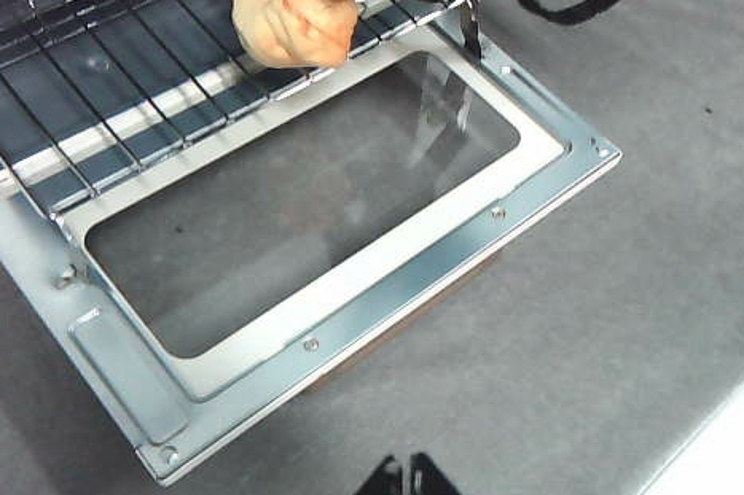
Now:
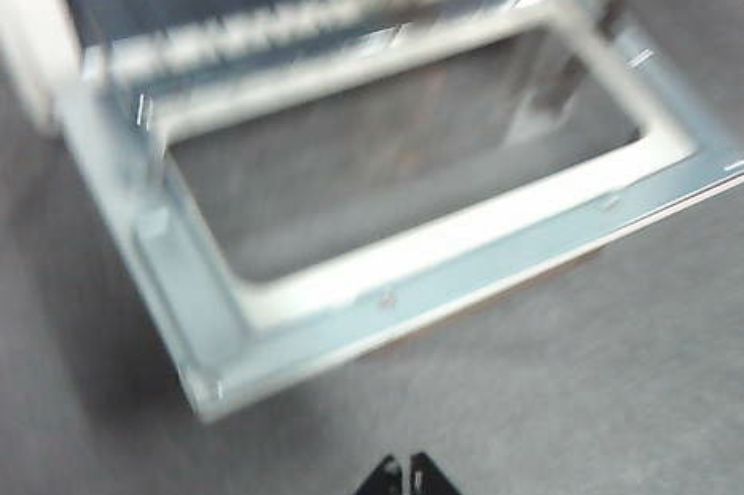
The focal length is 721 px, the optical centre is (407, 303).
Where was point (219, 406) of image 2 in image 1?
[178, 475]
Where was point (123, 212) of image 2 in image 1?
[57, 312]
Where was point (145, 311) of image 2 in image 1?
[98, 396]
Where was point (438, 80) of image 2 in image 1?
[328, 121]
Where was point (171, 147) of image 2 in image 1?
[88, 232]
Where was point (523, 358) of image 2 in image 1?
[449, 365]
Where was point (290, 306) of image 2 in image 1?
[226, 367]
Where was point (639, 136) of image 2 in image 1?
[515, 143]
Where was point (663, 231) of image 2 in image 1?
[556, 221]
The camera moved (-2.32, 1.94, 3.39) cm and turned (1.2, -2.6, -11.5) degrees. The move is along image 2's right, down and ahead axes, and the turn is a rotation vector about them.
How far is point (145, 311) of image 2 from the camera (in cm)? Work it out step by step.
Match in image 1: (98, 396)
Lens distortion: small
With the camera's turn undone = (98, 396) rotated by (-1.2, 2.6, 11.5) degrees = (122, 350)
Shift in y = 350 - 311 = 39 px
Pixels from centre = 350 - 303 = 47 px
Depth = (focal length * move down - pixels from centre * move ahead) / shift = (721 * 1.94 - 47 * 3.39) / 39 = (1398.74 - 159.33) / 39 = 1239.41 / 39 = 31.8 cm
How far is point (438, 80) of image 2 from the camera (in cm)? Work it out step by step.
Match in image 1: (328, 121)
Lens distortion: small
With the camera's turn undone = (328, 121) rotated by (-1.2, 2.6, 11.5) degrees = (397, 129)
Shift in y = 129 - 80 = 49 px
Pixels from centre = 129 - 303 = -174 px
Depth = (focal length * move down - pixels from centre * move ahead) / shift = (721 * 1.94 - (-174) * 3.39) / 49 = (1398.74 - (-589.86)) / 49 = 1988.6 / 49 = 40.6 cm
